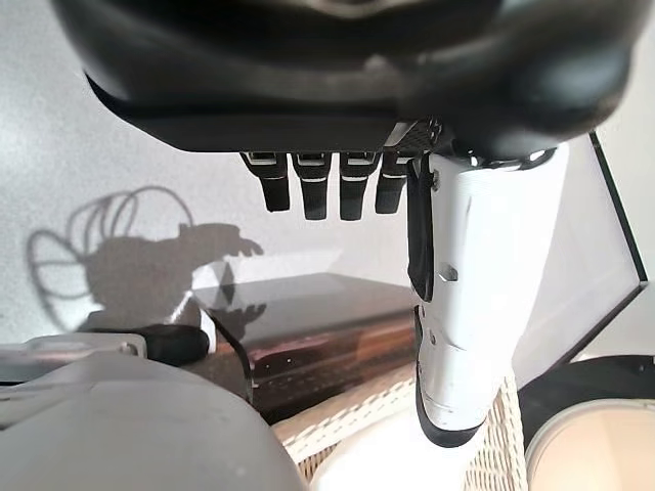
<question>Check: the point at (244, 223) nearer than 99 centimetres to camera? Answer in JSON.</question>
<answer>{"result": true}</answer>
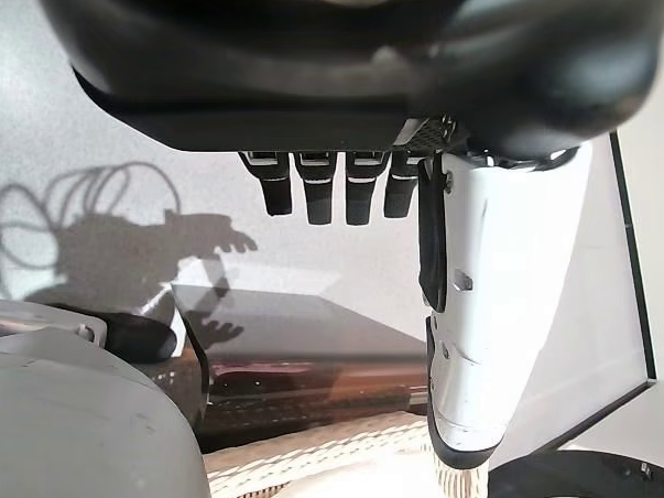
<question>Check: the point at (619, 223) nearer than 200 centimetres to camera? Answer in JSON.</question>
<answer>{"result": true}</answer>
